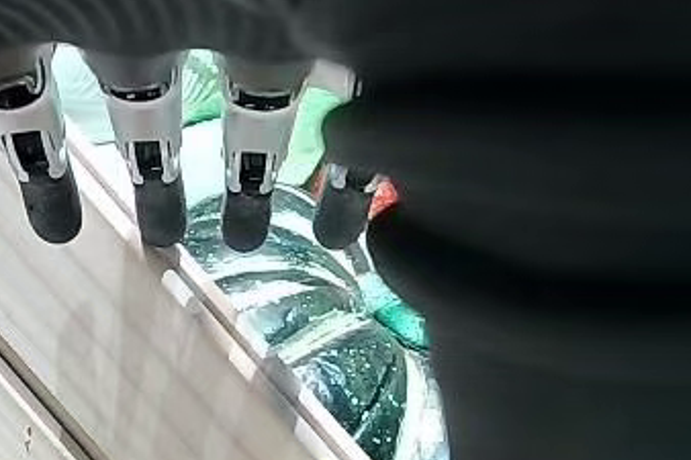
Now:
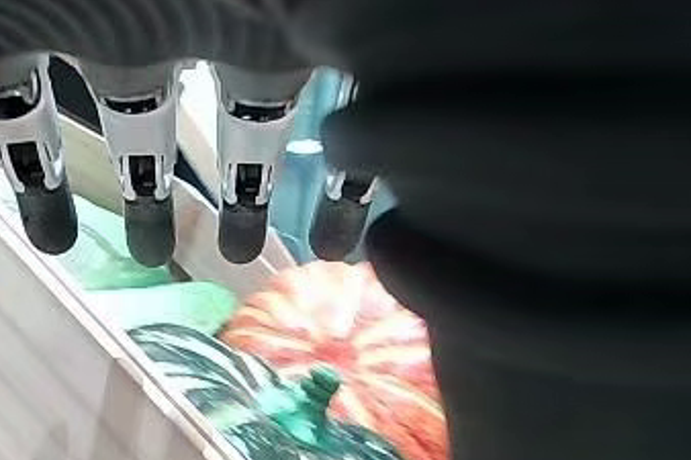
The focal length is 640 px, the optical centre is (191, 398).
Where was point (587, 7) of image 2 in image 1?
on the gripper
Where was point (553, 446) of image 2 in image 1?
on the gripper
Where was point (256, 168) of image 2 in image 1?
on the gripper
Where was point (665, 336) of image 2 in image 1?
on the gripper
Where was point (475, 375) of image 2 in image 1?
on the gripper
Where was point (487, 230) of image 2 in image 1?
on the gripper
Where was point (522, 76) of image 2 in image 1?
on the gripper
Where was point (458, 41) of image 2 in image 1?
on the gripper
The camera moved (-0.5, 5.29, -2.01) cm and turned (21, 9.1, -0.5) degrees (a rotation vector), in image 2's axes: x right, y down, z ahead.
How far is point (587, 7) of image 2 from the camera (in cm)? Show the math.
Same point in image 1: it moves with the camera, so can't triangulate
Depth by eye ≈ 3.8 cm
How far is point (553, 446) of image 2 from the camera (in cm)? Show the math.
Same point in image 1: it moves with the camera, so can't triangulate
Depth by eye ≈ 5.7 cm
